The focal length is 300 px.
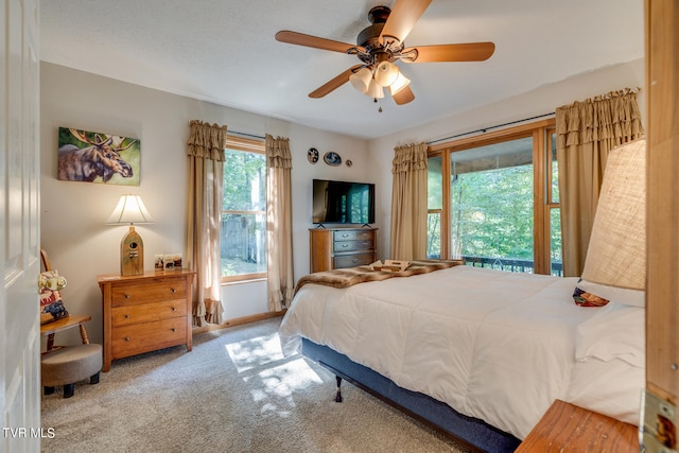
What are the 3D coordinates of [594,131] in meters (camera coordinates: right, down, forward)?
(2.29, -0.86, 2.67)

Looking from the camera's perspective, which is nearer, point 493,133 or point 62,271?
point 62,271

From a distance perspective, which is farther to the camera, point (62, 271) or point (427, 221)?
point (427, 221)

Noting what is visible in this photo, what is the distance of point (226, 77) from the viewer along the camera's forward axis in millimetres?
2816

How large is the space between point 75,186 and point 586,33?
4.34 metres

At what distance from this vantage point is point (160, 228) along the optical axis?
3084mm

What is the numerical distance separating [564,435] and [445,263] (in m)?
2.15

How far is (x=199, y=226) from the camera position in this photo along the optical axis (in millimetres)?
3230

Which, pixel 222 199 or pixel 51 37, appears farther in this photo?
pixel 222 199

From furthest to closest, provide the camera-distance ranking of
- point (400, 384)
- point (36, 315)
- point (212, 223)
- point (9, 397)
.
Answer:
1. point (212, 223)
2. point (400, 384)
3. point (36, 315)
4. point (9, 397)

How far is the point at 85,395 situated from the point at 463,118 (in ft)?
14.8

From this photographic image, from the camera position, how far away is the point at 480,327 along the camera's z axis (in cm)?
131

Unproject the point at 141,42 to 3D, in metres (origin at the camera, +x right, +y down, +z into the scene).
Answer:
(-1.52, -1.41, 2.28)

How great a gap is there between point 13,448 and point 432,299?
154cm

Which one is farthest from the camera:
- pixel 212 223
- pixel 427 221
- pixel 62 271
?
pixel 427 221

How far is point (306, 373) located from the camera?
2357 mm

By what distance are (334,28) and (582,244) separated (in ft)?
9.31

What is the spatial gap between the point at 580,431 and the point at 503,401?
40 cm

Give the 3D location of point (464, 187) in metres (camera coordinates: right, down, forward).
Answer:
(1.61, -0.51, 3.83)

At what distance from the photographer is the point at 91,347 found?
7.46 feet

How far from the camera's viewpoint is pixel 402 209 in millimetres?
4285

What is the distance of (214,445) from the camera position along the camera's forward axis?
5.23 feet

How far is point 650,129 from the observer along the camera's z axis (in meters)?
0.30
